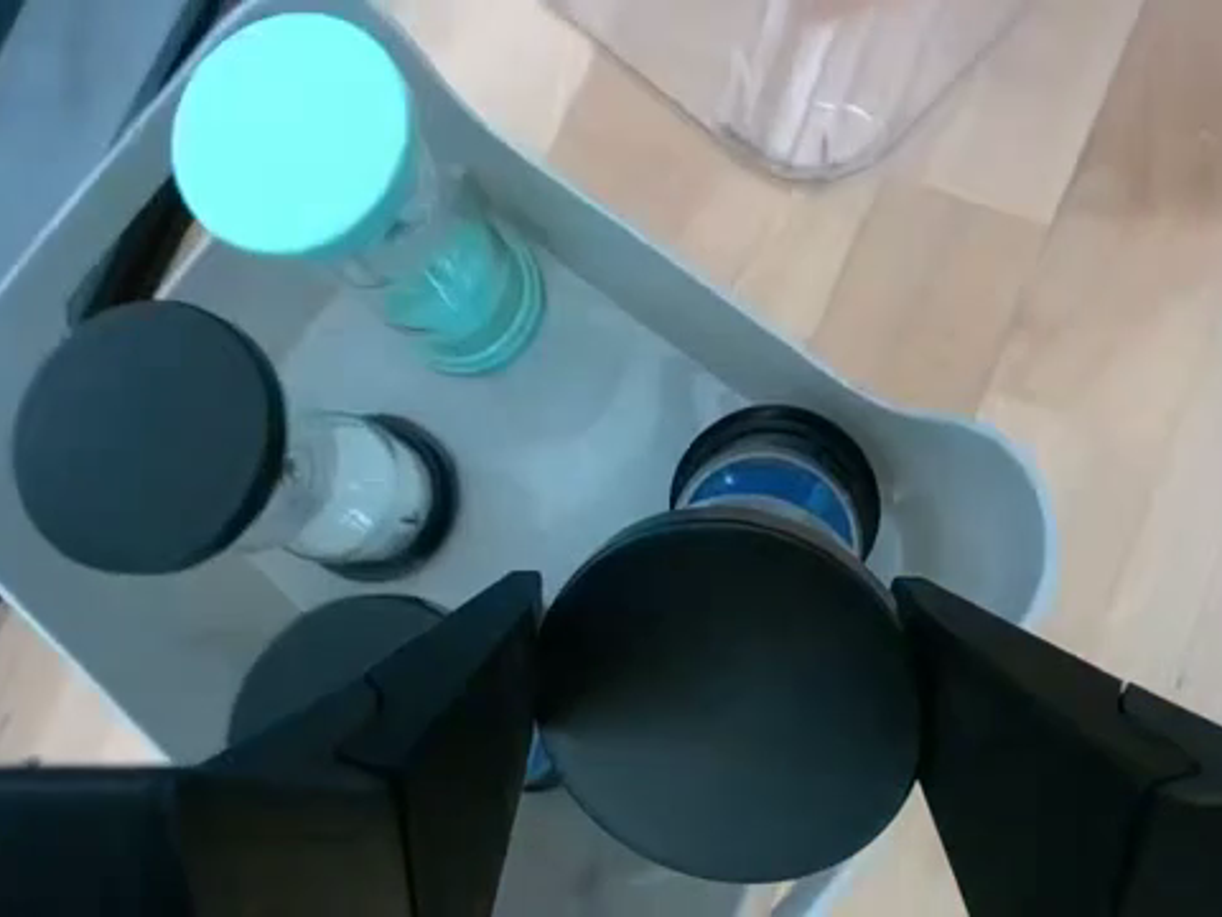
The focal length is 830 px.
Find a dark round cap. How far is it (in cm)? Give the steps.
Position in the image: (151, 411)
Edges: (14, 438), (283, 438)
Apparent span = 283 - 14 = 269 px
Actual span ≈ 4.7 cm
Distance from the camera = focal length · actual span / apparent span = 830 · 4.7 / 269 = 14.5 cm
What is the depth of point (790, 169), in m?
0.234
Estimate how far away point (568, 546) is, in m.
0.224
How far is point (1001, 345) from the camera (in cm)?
21.9
